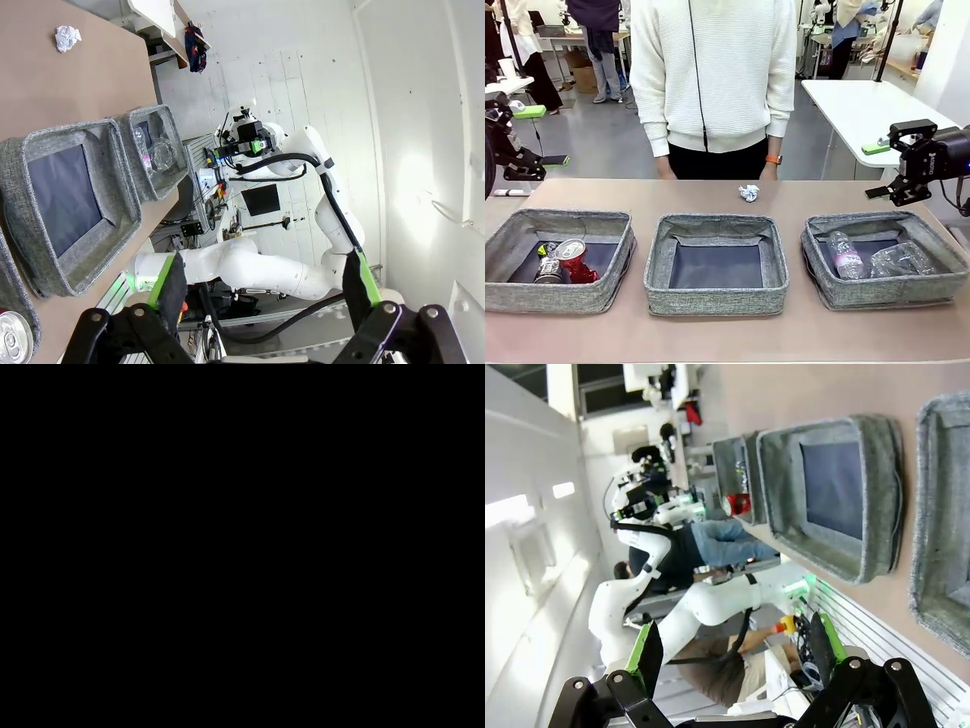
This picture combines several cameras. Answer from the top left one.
Weighing pixel (433, 25) against the paper ball at (66, 38) for camera distance, the nearer is the paper ball at (66, 38).
Weighing pixel (210, 93) against pixel (437, 160) for camera distance, the nearer is pixel (437, 160).
Weighing pixel (449, 282) against pixel (238, 215) for camera distance, the nearer is pixel (449, 282).
Weighing pixel (113, 312) against pixel (361, 348) for camera distance, the nearer is pixel (361, 348).
Pixel (433, 25) and the paper ball at (66, 38) are 2.28 meters apart.
